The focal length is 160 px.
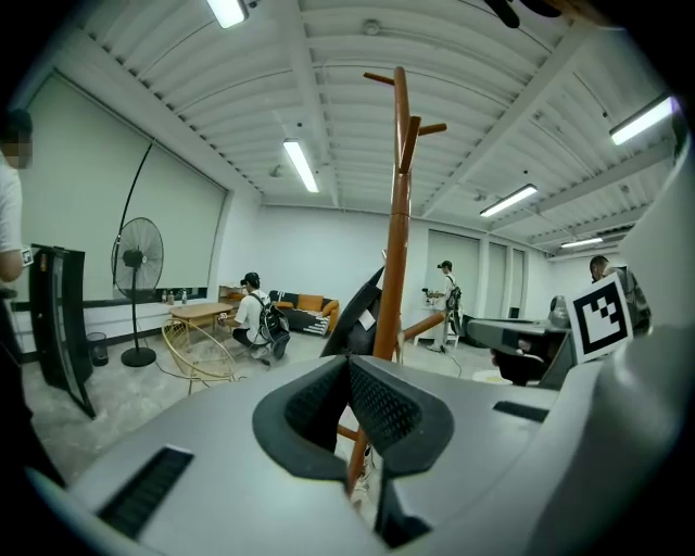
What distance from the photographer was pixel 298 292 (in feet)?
14.724

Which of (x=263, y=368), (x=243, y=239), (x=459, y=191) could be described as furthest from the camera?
(x=243, y=239)

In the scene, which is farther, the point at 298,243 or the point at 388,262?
the point at 298,243

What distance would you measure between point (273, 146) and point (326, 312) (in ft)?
11.737

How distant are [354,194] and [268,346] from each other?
3.899 meters

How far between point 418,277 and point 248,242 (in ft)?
16.334

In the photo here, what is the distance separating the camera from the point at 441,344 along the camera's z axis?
3349 mm

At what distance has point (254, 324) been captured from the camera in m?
2.155

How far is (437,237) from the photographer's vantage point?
171.69 inches

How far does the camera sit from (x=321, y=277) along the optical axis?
4447mm

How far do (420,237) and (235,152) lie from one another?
490.1cm

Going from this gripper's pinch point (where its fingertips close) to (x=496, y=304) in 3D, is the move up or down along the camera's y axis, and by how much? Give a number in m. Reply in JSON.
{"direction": "down", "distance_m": 0.827}

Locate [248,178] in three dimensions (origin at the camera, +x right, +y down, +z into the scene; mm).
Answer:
(-2653, -2586, 3540)

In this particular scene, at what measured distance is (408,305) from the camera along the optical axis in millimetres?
4232

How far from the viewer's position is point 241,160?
2.758m

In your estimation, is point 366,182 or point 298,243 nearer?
point 366,182

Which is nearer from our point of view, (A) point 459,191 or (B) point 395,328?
(B) point 395,328

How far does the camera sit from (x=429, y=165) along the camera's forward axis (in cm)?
248.1

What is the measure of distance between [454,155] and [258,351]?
4.455 metres

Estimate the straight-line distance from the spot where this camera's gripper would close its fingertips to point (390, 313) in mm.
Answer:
187

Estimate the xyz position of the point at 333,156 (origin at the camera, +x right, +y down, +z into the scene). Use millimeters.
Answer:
(-290, -2230, 2649)

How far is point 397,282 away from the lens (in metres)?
0.287

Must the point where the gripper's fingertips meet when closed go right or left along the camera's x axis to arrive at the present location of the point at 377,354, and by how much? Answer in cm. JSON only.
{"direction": "right", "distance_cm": 4.3}

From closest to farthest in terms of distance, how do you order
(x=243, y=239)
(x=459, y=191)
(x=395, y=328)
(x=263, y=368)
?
(x=395, y=328)
(x=263, y=368)
(x=459, y=191)
(x=243, y=239)

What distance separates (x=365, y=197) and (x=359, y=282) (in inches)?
89.89

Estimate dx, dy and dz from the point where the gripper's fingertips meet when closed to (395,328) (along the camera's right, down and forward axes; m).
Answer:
(0.075, 0.039, 0.175)

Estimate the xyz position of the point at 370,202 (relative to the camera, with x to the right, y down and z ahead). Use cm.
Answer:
(58.1, -204.9, 426.6)
